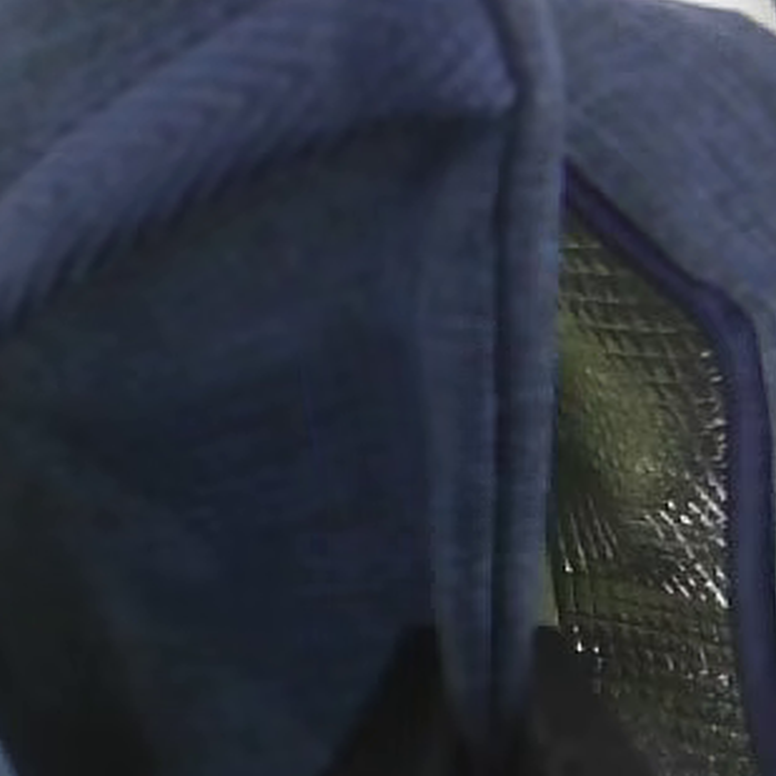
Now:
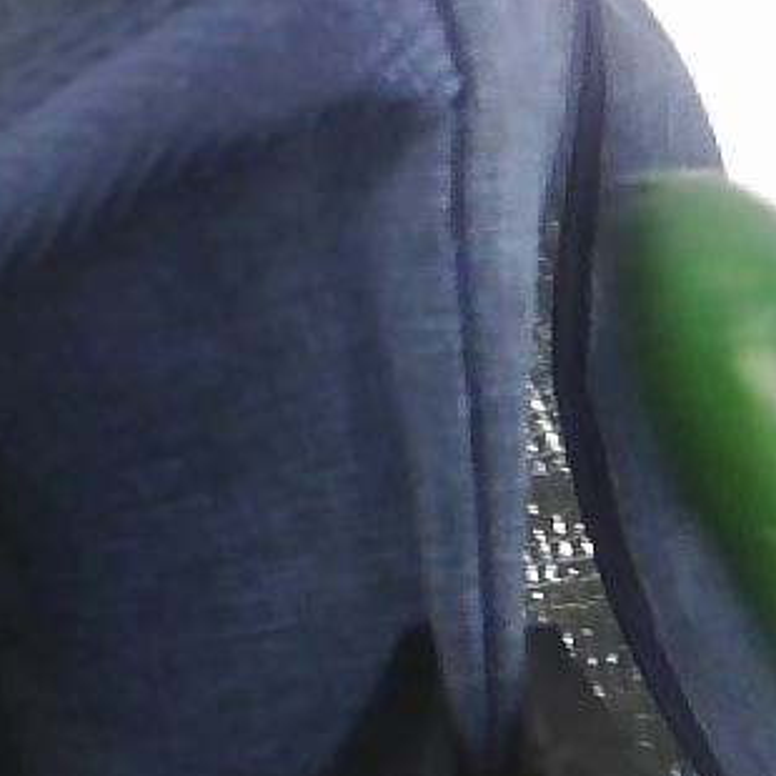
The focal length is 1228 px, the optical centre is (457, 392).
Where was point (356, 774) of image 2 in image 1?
on the gripper
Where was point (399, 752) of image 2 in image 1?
on the gripper
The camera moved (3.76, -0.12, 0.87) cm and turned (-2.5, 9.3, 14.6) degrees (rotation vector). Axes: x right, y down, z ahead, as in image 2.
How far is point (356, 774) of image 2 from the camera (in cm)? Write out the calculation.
In image 1: it moves with the camera, so can't triangulate
Depth by eye ≈ 8.9 cm
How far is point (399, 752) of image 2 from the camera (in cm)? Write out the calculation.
In image 1: it moves with the camera, so can't triangulate
Depth by eye ≈ 9.1 cm
